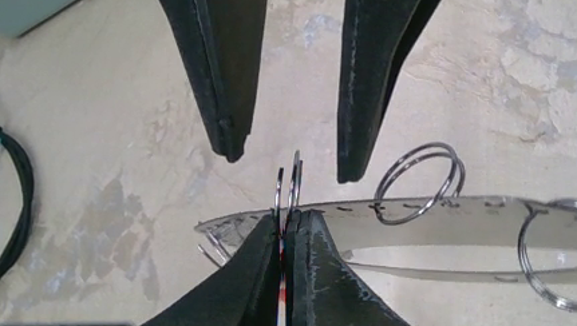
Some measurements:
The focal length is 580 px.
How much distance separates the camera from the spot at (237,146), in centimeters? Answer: 12.9 cm
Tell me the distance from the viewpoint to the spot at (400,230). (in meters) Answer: 0.369 m
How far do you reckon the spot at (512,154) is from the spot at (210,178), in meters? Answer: 0.220 m
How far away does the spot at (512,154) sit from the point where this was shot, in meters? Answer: 0.360 m
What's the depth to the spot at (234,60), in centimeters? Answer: 11.8 cm
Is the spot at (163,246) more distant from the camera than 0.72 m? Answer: Nope
